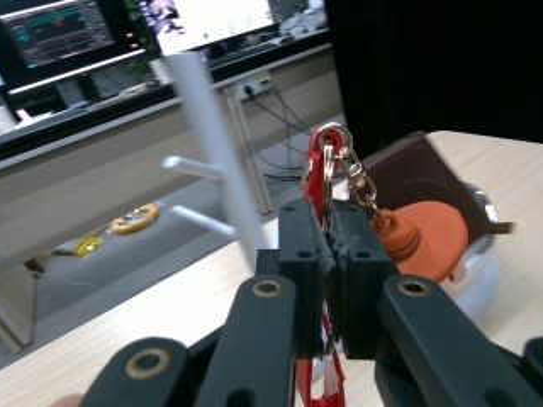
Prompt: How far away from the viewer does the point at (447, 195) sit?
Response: 28.0 centimeters or so.

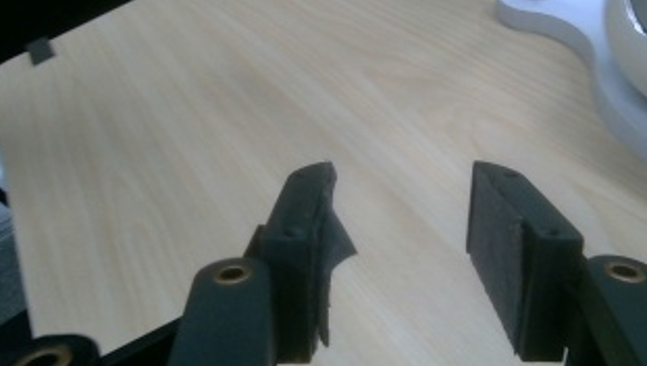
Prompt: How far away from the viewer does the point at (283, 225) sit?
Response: 7.9 centimeters or so.

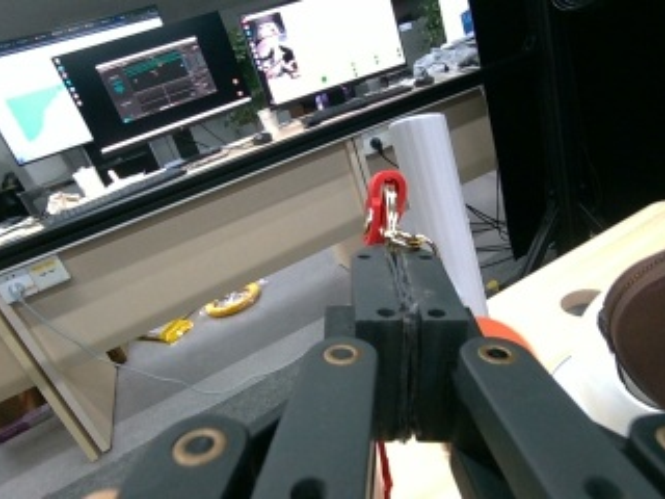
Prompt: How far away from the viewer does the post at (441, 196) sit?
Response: 15.9 centimeters or so.

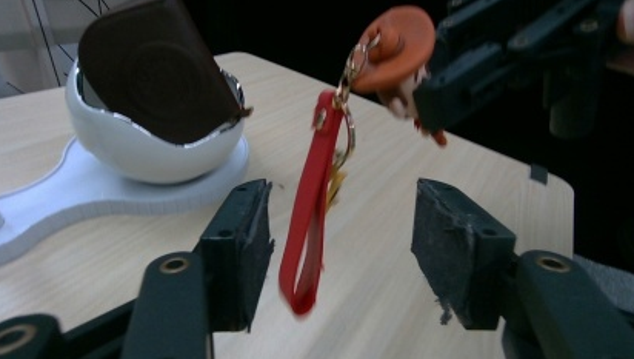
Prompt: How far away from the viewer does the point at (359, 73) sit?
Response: 13.1 centimeters or so.

